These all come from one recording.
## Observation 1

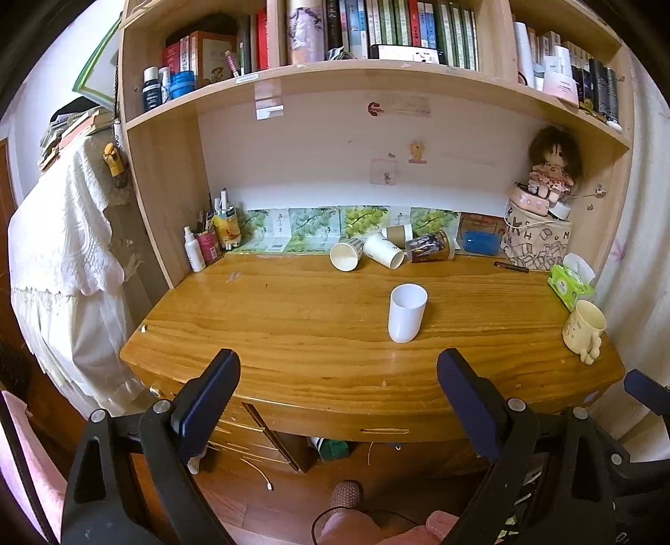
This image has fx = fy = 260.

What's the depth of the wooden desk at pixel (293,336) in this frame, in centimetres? I'd say 46.1 cm.
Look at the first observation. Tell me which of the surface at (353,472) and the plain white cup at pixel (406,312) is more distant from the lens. The farther one is the surface at (353,472).
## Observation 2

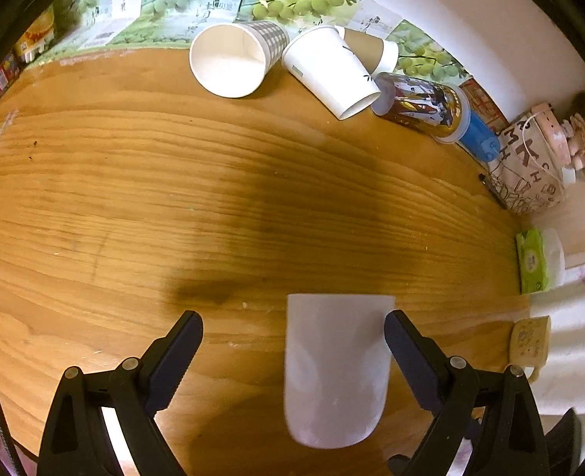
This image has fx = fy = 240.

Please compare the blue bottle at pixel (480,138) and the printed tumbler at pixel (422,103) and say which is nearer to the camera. The printed tumbler.
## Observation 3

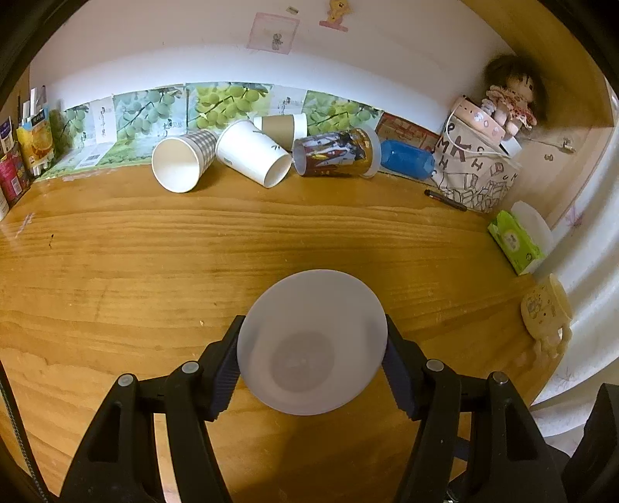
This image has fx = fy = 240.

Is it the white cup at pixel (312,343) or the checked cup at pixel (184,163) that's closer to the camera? The white cup sits closer.
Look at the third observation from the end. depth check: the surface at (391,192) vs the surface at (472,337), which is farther Probably the surface at (391,192).
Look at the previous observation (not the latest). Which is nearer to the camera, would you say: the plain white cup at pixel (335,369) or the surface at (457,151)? The plain white cup at pixel (335,369) sits closer.
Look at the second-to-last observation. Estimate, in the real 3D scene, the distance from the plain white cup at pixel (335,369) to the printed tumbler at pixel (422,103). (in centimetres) Looks like 26.5 cm.
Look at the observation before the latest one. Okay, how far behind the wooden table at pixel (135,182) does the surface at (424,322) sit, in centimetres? About 5.3 cm further away.
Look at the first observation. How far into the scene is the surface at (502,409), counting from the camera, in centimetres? Roughly 6.4 cm.
